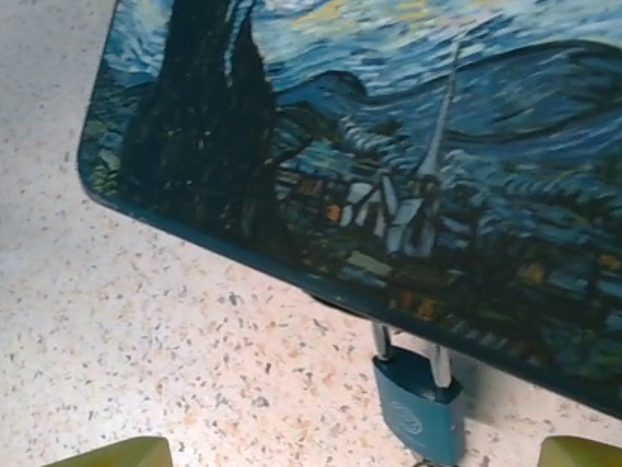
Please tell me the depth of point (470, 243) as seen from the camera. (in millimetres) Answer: approx. 88 millimetres
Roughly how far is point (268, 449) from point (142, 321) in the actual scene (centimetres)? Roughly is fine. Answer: approx. 8 centimetres
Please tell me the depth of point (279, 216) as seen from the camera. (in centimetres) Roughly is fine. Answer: approx. 11 centimetres
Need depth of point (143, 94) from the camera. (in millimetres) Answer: approx. 140 millimetres
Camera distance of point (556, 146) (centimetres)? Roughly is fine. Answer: approx. 8 centimetres
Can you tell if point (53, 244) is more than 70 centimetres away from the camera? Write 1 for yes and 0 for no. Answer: 0
